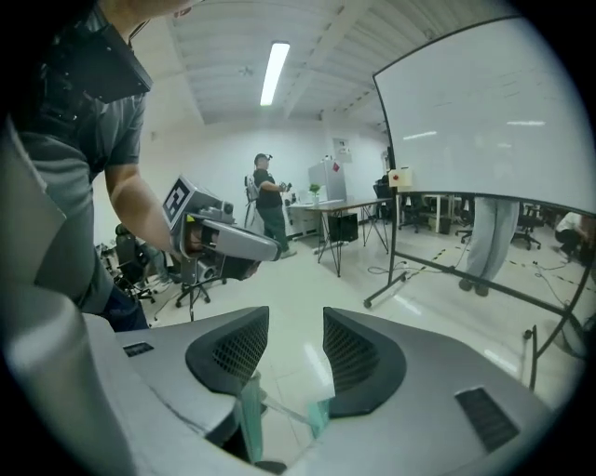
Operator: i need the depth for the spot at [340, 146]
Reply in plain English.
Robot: It's roughly 13.0 feet from the lens.
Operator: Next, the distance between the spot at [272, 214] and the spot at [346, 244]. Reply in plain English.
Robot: Roughly 5.9 feet.
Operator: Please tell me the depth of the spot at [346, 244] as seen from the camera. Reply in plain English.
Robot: About 10.3 feet.
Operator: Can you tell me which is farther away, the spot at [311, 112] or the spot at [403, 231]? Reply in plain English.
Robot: That would be the spot at [311, 112].
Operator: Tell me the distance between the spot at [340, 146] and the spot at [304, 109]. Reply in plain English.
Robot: Around 5.2 feet, point to point.
